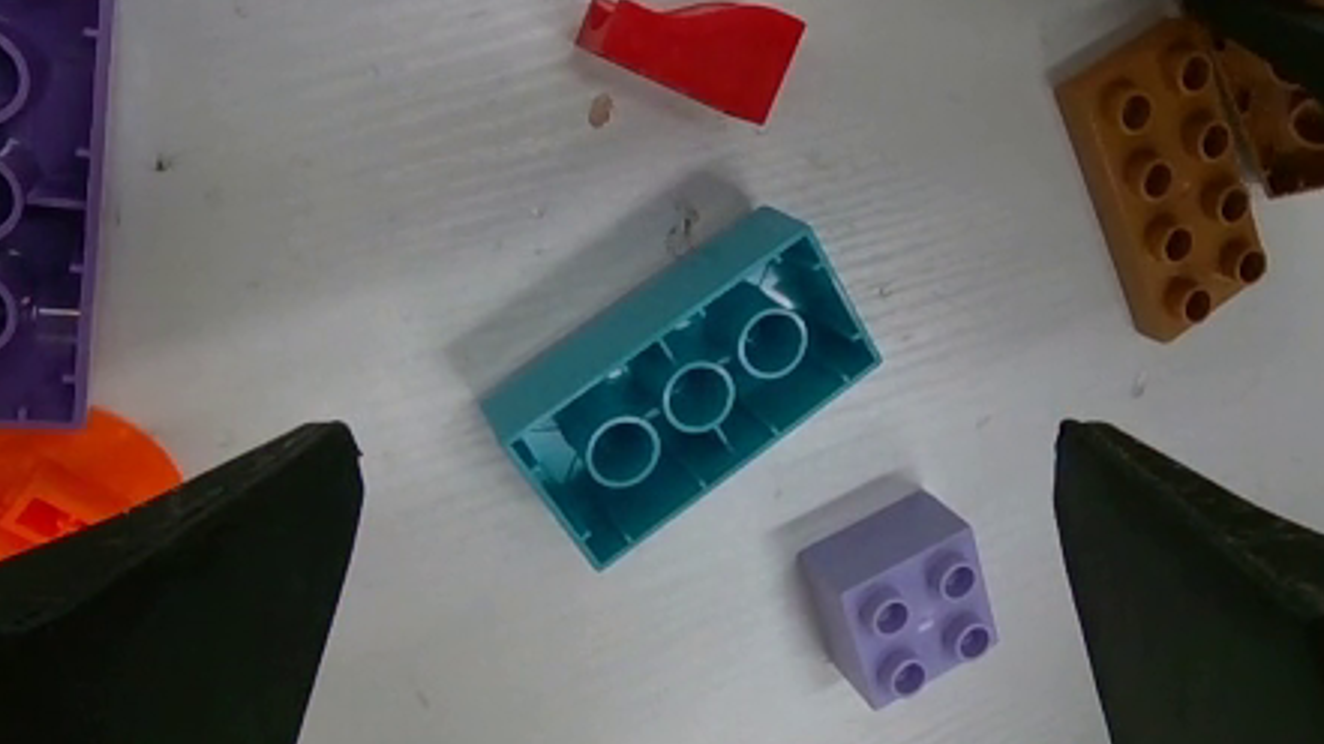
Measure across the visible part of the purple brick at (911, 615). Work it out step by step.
Physical span ≈ 3.6 cm
Edge pixels: (862, 519), (942, 674)
Span in pixels = √((942 − 862)² + (674 − 519)²) = 174 px
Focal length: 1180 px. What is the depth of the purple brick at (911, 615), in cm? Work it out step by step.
Depth = focal length × physical span ÷ span in pixels = 1180 × 3.6 ÷ 174 = 24.4 cm
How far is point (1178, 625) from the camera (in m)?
0.109
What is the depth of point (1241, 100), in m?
0.251
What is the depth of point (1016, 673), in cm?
28.2
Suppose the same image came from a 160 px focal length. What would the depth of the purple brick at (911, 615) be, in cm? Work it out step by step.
Depth = focal length × physical span ÷ span in pixels = 160 × 3.6 ÷ 174 = 3.3 cm
